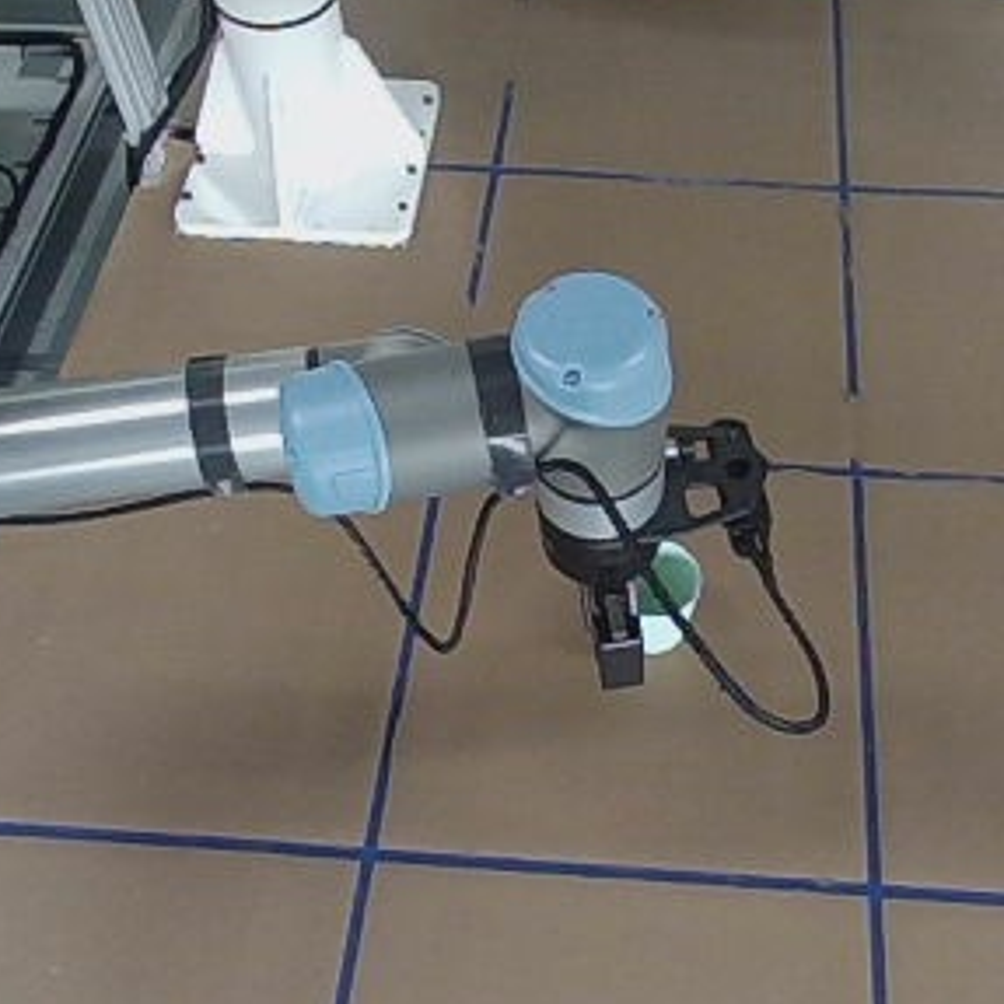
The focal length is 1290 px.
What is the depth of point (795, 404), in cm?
128.6
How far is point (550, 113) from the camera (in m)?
1.539
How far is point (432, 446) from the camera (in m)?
0.625
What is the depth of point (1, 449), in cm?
71.7
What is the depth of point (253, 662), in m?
1.118
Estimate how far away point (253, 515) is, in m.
1.207
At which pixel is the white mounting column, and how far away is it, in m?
(292, 131), 1.359 m
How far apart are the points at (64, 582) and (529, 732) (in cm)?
44.9
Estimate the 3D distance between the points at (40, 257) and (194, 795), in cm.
176.1
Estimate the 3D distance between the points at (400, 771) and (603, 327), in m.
0.570
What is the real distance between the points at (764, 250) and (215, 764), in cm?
77.2
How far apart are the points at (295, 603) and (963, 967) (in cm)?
63.2
